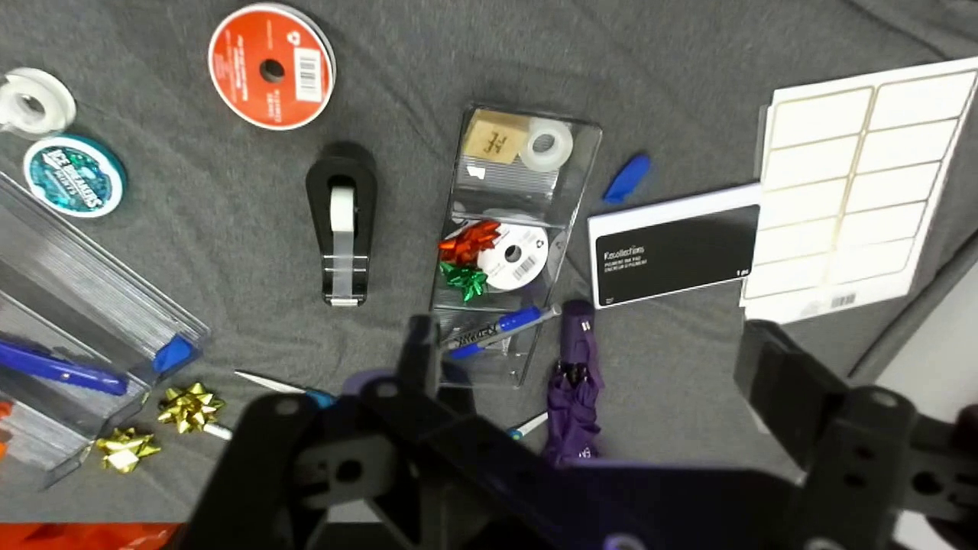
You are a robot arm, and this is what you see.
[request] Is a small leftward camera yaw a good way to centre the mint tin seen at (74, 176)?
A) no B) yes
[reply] B
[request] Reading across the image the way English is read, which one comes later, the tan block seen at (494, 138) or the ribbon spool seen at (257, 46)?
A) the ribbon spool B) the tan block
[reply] B
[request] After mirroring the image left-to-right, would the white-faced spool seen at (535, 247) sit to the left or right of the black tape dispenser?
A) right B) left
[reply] B
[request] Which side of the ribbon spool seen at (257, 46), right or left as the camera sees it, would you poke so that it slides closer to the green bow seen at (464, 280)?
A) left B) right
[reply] A
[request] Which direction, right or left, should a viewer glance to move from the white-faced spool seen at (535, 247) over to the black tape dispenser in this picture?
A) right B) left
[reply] B
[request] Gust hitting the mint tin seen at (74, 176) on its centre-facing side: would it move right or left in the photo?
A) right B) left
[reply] B
